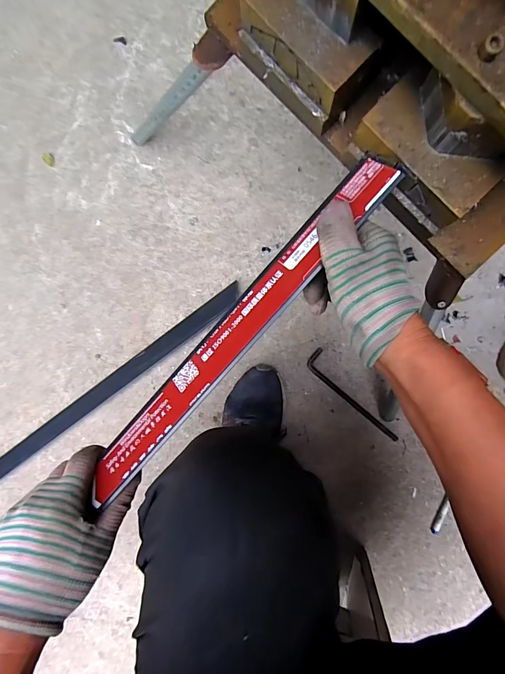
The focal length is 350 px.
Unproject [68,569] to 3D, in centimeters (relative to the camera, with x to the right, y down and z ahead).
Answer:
(-14.5, 18.2, 27.2)

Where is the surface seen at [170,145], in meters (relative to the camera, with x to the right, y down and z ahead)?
(-0.158, -0.371, 0.671)

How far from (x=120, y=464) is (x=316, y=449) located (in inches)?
17.29

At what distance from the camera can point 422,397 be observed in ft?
0.835

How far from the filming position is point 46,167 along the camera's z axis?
0.691 metres

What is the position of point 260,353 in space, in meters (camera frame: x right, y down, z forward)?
(0.015, 0.032, 0.663)

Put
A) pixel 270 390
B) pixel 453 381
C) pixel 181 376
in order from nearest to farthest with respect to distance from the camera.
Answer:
pixel 453 381 → pixel 181 376 → pixel 270 390

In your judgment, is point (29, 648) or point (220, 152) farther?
point (220, 152)

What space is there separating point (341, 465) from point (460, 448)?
461 millimetres

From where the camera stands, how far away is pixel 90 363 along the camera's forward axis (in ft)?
2.276

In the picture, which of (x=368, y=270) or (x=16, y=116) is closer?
(x=368, y=270)

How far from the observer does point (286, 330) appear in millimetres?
658

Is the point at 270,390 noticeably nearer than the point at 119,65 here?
Yes

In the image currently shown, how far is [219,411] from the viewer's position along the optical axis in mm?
671

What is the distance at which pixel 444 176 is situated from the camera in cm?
27.1

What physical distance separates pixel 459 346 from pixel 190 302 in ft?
1.658

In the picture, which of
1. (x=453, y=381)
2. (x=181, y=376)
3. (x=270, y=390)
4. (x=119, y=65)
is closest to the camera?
(x=453, y=381)

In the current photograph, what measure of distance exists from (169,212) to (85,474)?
51.9cm

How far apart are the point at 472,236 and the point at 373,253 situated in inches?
5.38

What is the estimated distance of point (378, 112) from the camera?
0.271 m

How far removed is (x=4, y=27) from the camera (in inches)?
27.46

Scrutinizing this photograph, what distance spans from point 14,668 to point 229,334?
0.283 m

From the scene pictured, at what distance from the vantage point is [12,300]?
70.7 cm
